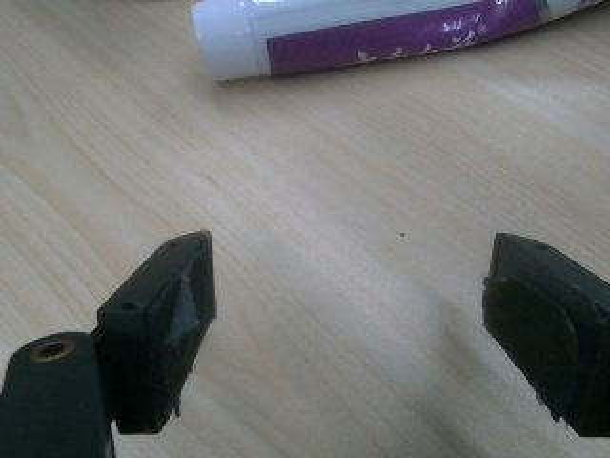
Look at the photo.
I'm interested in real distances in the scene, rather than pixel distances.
Report the point-to-point distance between the point at [243, 409] and the point at [206, 313].
1.5 in
distance from camera to the point at [73, 25]?
7.3 in
Please report the distance between the lens and the point at [206, 313].
3.5 in
How far back from the lens is the point at [481, 392]?
4.3 in
How far does the camera sit from the point at [243, 409]?
4.4 in
Which is further into the scene, the point at [210, 92] or the point at [193, 390]?
the point at [210, 92]
